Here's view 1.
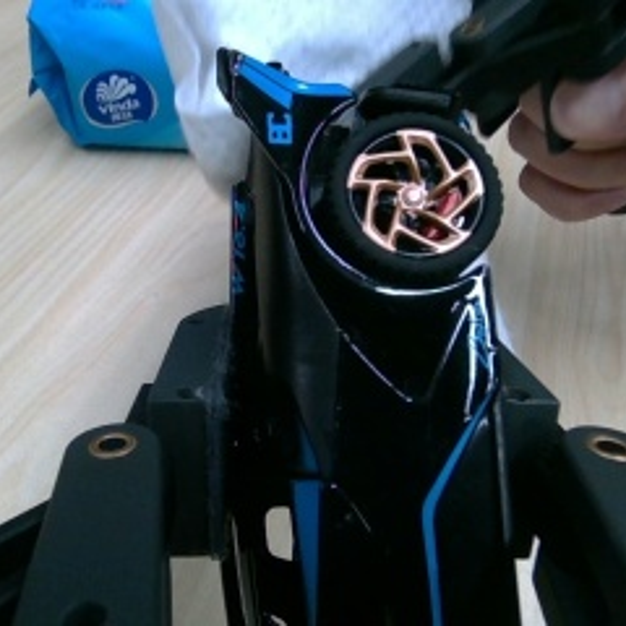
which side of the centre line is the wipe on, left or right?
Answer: Left
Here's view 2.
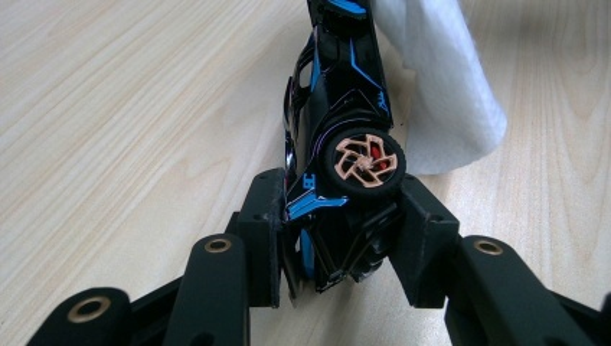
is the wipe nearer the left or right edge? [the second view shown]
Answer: Right
